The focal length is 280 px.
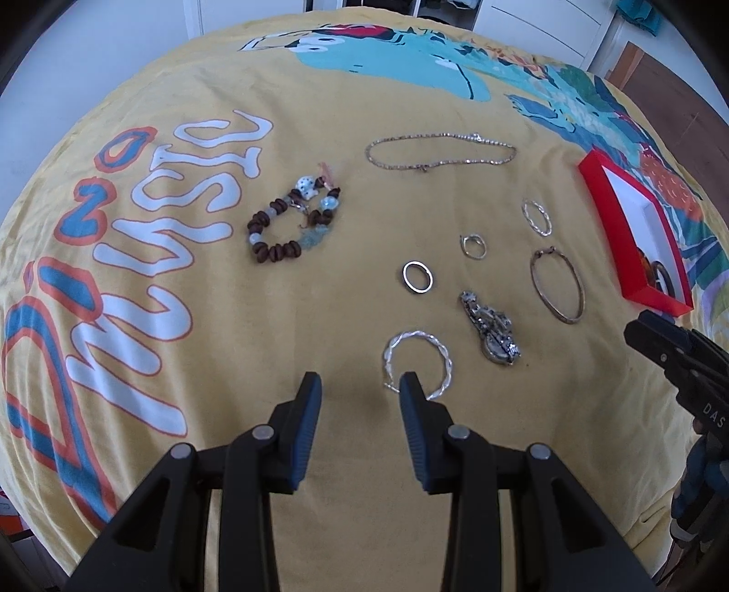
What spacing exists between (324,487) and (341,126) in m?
0.281

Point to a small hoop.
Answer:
[474, 246]

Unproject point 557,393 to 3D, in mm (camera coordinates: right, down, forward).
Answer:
(134, 59, 151)

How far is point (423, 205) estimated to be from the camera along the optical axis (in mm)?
196

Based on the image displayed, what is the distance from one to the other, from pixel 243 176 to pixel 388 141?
13.2 cm

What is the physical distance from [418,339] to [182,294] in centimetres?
14.0

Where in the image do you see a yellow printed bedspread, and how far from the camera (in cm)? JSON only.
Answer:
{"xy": [192, 346], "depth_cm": 12.9}

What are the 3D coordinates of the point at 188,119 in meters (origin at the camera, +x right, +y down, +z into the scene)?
(-0.189, -0.205, 0.212)

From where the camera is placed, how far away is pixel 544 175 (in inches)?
9.45

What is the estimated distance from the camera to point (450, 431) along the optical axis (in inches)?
3.05

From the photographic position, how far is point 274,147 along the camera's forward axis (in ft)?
0.672

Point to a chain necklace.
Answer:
(439,149)

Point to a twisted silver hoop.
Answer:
(416, 358)

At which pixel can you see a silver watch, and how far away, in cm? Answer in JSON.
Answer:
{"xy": [491, 327], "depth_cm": 16.3}

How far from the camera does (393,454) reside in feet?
0.411

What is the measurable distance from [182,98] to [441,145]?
0.338m

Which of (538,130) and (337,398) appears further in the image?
(538,130)

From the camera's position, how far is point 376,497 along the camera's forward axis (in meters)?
0.115

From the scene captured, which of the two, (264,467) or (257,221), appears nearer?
(264,467)

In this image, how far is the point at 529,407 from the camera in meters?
0.145

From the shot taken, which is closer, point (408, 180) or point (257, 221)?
point (257, 221)

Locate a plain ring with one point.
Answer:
[416, 277]

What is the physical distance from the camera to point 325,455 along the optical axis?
0.397 feet
